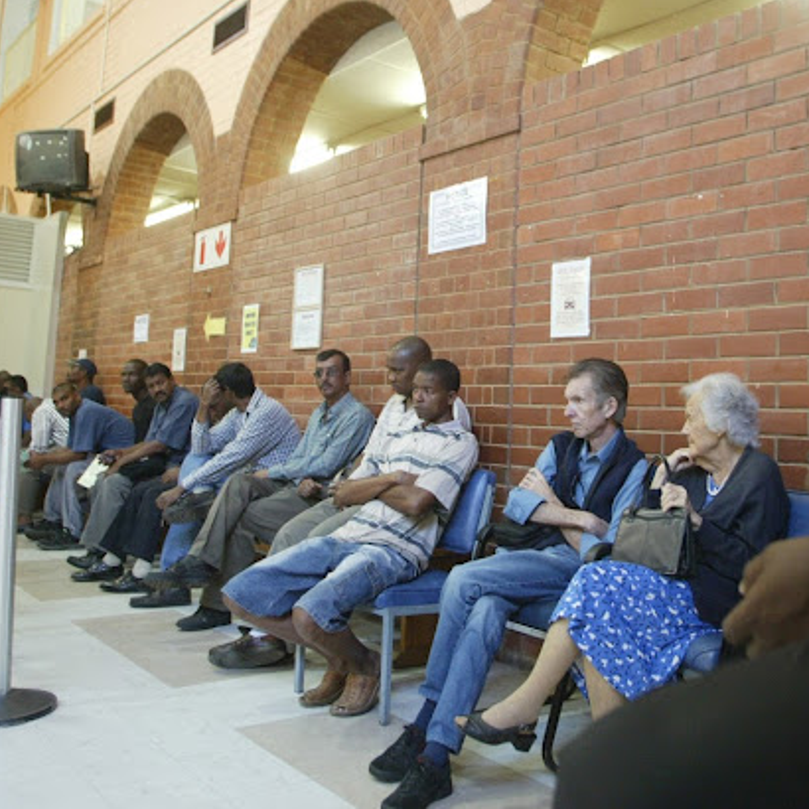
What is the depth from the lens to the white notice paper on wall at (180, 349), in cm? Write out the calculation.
Edges: (180, 327), (177, 372)
True size parallel to the image plane ≈ 36.6 cm
Apparent size = √((180 − 177)² + (372 − 327)²) = 45 px
Focal length ≈ 890 px
Distance from the camera = focal length × true size ÷ apparent size = 890 × 36.6 ÷ 45 = 723.9 cm
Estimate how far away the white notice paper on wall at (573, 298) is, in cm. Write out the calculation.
Edges: (570, 259), (570, 339)
True size parallel to the image plane ≈ 34.9 cm
Apparent size = 339 − 259 = 80 px
Distance from the camera = focal length × true size ÷ apparent size = 890 × 34.9 ÷ 80 = 388.3 cm
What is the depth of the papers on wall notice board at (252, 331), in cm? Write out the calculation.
Edges: (252, 304), (250, 352)
True size parallel to the image plane ≈ 34.6 cm
Apparent size = √((252 − 250)² + (352 − 304)²) = 48 px
Distance from the camera = focal length × true size ÷ apparent size = 890 × 34.6 ÷ 48 = 641.5 cm
